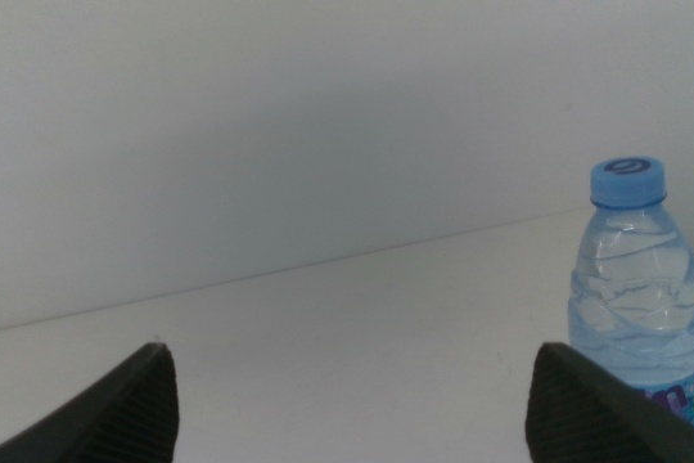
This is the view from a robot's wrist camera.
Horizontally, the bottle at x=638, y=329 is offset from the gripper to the right.
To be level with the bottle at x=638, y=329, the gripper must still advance 6in.
